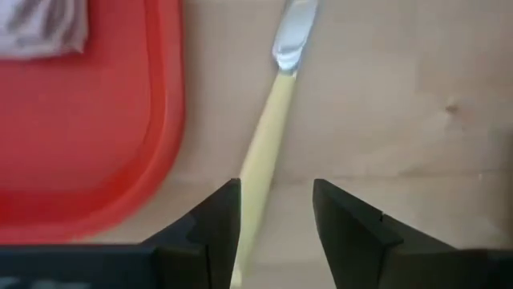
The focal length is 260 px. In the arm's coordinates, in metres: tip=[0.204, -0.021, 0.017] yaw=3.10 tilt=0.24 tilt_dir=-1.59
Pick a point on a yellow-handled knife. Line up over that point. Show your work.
Yellow-handled knife: pixel (257, 172)
Going straight down, the gripper lands at: (276, 173)
Offset right in the picture ≈ -0.010 m
Offset up in the picture ≈ 0.001 m
Picture right, in the arm's axes = (cos(yaw), sin(yaw)) = (cos(3.10), sin(3.10)) = (-0.999, 0.042)
Picture up, in the arm's axes = (-sin(yaw), cos(yaw)) = (-0.042, -0.999)
Move = offset right · picture right + offset up · picture up = -0.010 · (-0.999, 0.042) + 0.001 · (-0.042, -0.999) = (0.010, -0.001) m
Goal = tip + move = (0.204, -0.021) + (0.010, -0.001) = (0.214, -0.022) m
Length of the move = √(0.010² + (-0.001)²) = 0.010 m
Lined up already (within 0.02 m)? 0.010 < 0.02, so yes
